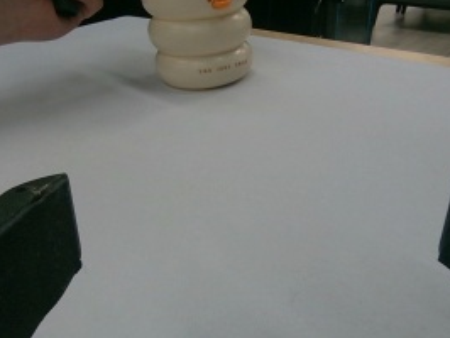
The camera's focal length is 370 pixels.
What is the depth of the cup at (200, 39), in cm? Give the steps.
Physical size ≈ 9.2 cm
Endpoints: (151, 39), (247, 39)
Size in pixels = 247 - 151 = 96 px
Distance from the camera = focal length × physical size / size in pixels = 370 × 9.2 / 96 = 35.5 cm
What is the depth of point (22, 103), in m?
0.37
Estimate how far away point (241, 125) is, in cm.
29.8
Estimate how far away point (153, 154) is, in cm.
27.1
